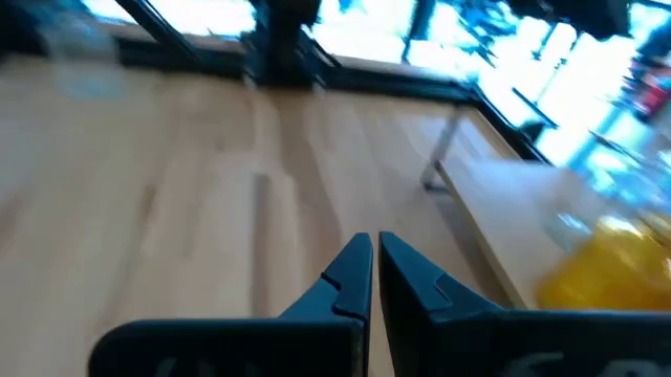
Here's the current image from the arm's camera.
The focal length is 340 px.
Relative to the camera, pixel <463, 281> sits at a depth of 0.325 metres.
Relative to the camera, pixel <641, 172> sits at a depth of 0.313 metres.
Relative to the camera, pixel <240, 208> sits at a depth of 0.334 metres.
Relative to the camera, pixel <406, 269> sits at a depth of 0.078 metres.
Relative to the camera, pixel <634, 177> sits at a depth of 0.314 metres.
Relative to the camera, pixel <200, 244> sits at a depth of 0.293 metres.
